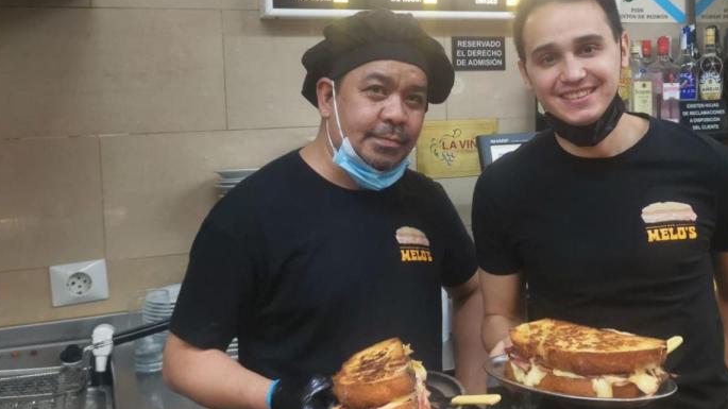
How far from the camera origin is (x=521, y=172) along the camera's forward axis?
1.46 meters

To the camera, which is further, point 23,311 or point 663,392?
point 23,311

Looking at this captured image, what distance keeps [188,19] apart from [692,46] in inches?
61.2

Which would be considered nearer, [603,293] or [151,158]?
[603,293]

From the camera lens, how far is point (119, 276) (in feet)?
7.36

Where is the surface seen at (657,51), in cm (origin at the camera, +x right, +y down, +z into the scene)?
(95, -50, 254)

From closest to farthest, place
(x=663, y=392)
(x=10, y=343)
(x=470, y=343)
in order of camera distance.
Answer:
1. (x=663, y=392)
2. (x=470, y=343)
3. (x=10, y=343)

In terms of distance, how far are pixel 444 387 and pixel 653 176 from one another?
1.68ft

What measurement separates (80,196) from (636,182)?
146 cm

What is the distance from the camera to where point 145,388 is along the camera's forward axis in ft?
6.23

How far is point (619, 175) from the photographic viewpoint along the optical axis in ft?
4.51

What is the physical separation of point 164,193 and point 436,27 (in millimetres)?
945

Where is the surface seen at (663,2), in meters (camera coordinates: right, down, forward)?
(1.02, -0.69, 2.67)

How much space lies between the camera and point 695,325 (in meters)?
1.38

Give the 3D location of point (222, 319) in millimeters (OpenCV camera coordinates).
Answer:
(-236, 193, 1384)

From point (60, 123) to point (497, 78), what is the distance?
127 cm

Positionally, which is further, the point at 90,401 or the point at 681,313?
the point at 90,401

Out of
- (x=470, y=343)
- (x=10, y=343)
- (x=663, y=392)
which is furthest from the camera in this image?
(x=10, y=343)

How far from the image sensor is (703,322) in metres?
1.39

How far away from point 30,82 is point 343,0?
0.86 metres

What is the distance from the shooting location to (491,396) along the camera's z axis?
1193 millimetres

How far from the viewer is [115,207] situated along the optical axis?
2.22 metres

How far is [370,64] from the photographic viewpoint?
1423 mm
